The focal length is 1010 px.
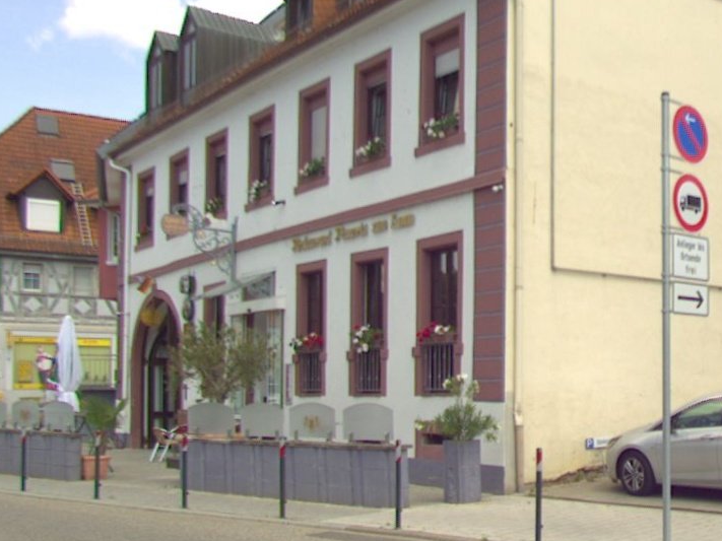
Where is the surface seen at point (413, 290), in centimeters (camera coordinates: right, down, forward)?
(87, 32, 1671)

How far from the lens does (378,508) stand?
12828 mm

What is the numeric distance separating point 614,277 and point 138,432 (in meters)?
16.2

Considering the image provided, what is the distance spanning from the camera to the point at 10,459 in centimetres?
2056

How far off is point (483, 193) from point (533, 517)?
548 cm

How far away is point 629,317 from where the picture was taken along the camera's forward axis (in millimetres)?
15900

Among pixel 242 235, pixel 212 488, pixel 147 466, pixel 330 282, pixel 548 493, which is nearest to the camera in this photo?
pixel 548 493

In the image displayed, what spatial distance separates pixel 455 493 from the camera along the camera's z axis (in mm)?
13592

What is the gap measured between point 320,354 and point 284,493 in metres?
5.05

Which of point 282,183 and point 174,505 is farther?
point 282,183

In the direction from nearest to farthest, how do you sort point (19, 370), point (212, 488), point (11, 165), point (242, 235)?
point (212, 488), point (242, 235), point (19, 370), point (11, 165)

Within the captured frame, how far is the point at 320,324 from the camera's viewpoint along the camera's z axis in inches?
781

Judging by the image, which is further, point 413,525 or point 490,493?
point 490,493

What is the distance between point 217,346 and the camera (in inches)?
687

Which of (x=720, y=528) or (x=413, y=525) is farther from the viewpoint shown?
(x=413, y=525)

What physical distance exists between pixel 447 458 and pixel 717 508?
16.9 feet

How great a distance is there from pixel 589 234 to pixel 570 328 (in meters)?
1.52

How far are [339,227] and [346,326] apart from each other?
1.75 meters

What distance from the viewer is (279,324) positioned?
20978mm

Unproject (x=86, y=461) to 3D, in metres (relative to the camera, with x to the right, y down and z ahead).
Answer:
(-4.72, 3.32, 19.14)

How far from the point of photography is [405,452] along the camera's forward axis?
44.3 ft

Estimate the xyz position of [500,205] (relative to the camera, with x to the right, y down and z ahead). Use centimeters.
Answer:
(204, -94, 1490)

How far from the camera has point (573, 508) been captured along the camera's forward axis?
38.8ft
